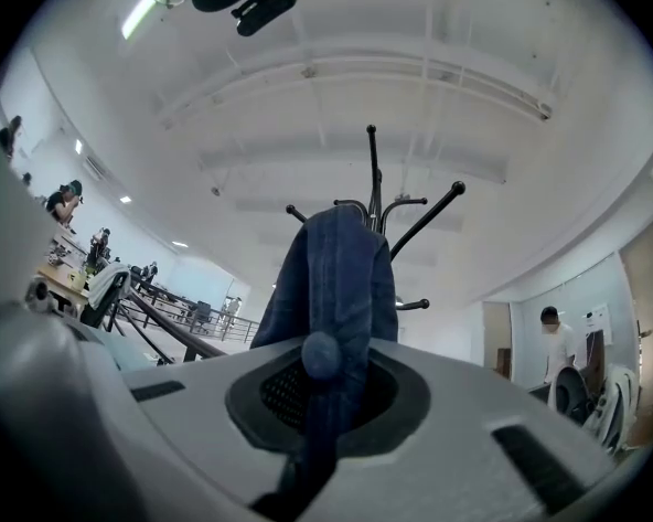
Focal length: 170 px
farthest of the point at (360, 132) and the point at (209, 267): point at (209, 267)
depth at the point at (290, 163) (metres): 2.63
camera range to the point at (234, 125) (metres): 2.04
